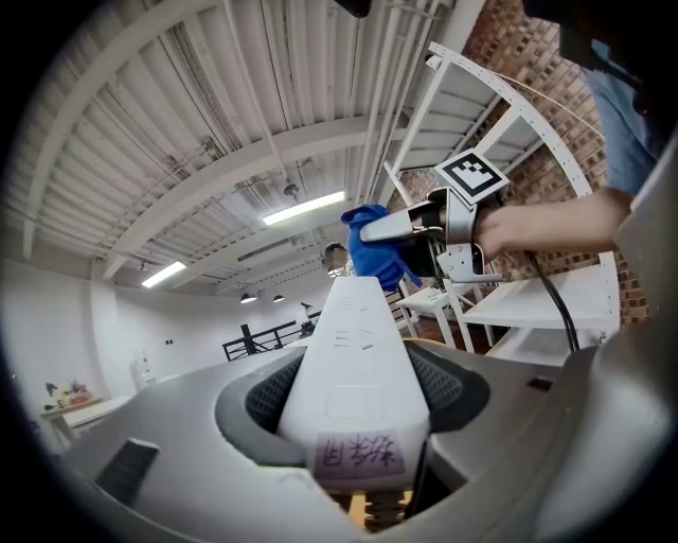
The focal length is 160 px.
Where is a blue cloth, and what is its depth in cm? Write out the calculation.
Location: (379, 261)
Edge pixels: (353, 263), (396, 242)
Size in the image = √((396 − 353)² + (263 − 242)²) = 48 px
Real size ≈ 6.3 cm
Distance = focal length × real size ÷ size in the image = 160 × 6.3 ÷ 48 = 21.0 cm
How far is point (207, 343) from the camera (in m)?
2.972
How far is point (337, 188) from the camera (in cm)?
267.5
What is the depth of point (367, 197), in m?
2.873
